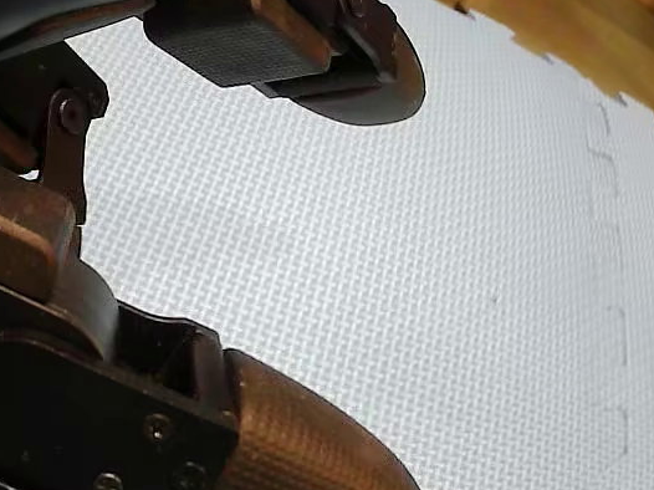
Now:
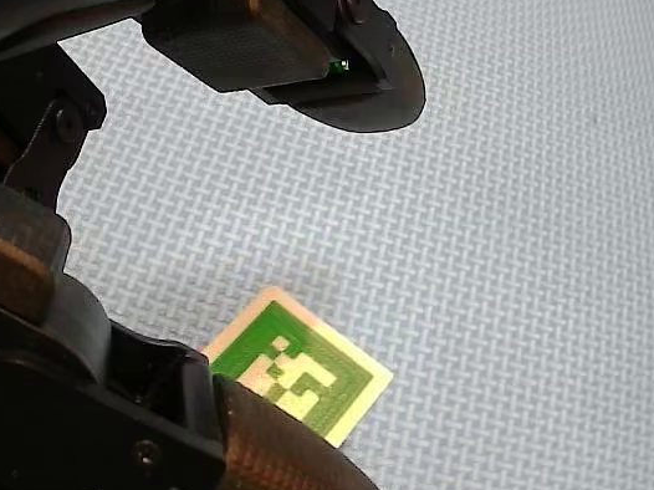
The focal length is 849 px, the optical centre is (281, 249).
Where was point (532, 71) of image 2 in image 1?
[441, 244]
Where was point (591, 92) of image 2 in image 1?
[494, 263]
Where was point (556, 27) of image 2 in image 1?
[468, 195]
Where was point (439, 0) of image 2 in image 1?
[360, 169]
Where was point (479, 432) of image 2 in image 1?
out of view
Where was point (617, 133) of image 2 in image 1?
[515, 304]
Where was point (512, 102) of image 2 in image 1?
[420, 278]
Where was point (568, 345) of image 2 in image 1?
out of view
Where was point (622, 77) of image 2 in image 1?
[526, 245]
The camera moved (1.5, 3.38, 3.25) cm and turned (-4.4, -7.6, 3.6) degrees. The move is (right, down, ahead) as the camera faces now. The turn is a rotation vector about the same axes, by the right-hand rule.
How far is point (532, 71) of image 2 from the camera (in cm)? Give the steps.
In image 1: (441, 244)
Lens distortion: too large to triangulate
Depth by eye ≈ 30.1 cm
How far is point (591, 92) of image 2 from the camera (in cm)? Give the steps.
In image 1: (494, 263)
Lens distortion: too large to triangulate
Depth by eye ≈ 30.4 cm
